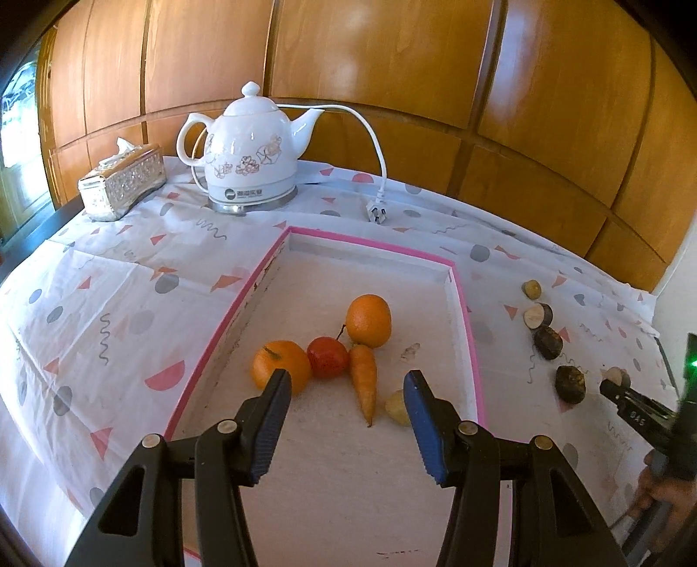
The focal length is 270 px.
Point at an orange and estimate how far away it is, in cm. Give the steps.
Pixel: (369, 319)
Opposite edges: (368, 294), (368, 346)
Size in pixels = 346 - 294 = 52 px
Actual size ≈ 3.9 cm
Distance = focal length × actual size / size in pixels = 270 × 3.9 / 52 = 20.2 cm
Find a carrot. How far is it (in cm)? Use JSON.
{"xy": [361, 359], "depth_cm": 18.2}
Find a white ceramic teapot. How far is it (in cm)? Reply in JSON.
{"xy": [252, 150], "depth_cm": 29.9}
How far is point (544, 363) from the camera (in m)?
0.234
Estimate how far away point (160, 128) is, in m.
0.430
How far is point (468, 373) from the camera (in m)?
0.185
